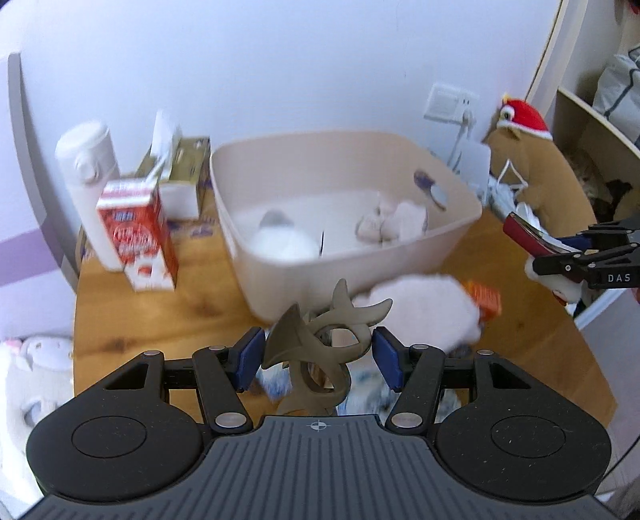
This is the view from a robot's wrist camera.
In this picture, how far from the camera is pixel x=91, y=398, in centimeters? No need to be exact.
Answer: 6 cm
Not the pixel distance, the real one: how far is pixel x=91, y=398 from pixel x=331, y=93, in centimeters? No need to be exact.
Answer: 57 cm
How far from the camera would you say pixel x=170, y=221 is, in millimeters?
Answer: 396 mm
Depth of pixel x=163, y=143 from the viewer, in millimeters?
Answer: 321 mm
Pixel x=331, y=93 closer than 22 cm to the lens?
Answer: no
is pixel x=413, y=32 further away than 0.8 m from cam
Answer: no
